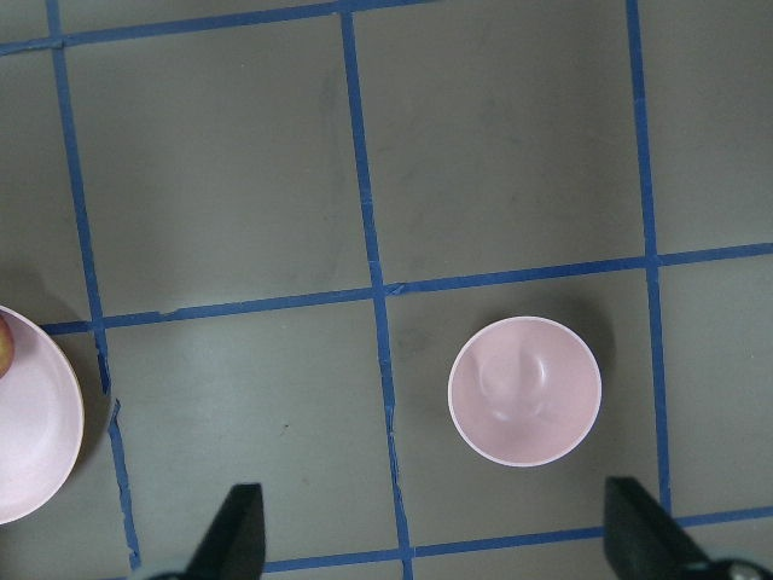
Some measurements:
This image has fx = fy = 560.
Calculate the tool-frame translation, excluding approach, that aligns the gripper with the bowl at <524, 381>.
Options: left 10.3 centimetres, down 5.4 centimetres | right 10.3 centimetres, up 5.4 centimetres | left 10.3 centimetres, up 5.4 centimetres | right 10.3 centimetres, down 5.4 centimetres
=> right 10.3 centimetres, down 5.4 centimetres
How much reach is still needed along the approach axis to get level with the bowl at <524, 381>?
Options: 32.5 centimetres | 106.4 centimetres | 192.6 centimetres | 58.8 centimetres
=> 32.5 centimetres
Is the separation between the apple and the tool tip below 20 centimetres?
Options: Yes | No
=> No
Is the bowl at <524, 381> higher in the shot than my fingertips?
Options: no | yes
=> yes
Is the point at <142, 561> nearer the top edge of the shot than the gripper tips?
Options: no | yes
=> no
